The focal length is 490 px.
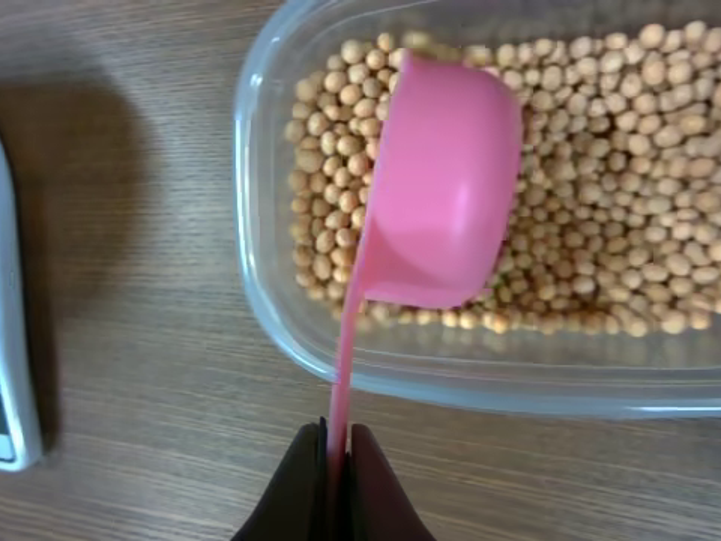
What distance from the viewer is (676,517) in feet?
0.617

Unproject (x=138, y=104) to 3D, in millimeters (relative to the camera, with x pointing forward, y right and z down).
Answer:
(228, -107, -80)

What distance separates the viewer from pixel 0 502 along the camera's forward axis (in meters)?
0.273

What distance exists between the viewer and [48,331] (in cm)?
25.3

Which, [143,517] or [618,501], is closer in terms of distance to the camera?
[618,501]

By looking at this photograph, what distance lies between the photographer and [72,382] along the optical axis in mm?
252

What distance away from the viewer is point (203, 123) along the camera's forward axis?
8.69 inches

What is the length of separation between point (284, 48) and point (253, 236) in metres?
0.054

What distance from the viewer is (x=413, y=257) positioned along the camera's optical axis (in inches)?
4.83

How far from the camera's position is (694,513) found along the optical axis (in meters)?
0.186

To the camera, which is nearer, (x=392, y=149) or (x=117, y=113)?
(x=392, y=149)

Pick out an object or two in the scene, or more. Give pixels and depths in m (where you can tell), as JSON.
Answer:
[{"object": "clear rounded-rectangle plastic tub", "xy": [254, 226]}, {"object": "pink plastic scoop", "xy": [445, 179], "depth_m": 0.119}]

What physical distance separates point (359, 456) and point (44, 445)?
263 millimetres

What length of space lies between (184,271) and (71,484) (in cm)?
14.2

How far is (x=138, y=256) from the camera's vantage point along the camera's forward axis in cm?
23.5

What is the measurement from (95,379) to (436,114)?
0.737 feet

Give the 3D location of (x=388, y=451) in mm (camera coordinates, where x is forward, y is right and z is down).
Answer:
(213, 12, 79)
